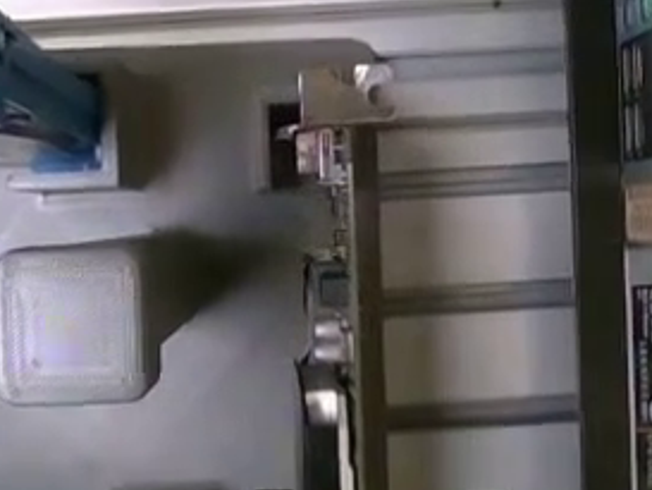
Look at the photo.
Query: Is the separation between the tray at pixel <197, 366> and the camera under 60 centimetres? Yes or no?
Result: yes
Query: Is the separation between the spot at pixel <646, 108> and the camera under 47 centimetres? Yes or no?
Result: yes
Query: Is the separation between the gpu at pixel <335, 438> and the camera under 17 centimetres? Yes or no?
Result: no
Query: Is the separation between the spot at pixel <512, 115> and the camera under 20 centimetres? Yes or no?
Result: no
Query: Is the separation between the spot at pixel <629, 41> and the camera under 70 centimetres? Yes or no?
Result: yes
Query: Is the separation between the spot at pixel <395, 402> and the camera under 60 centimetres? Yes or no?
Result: yes
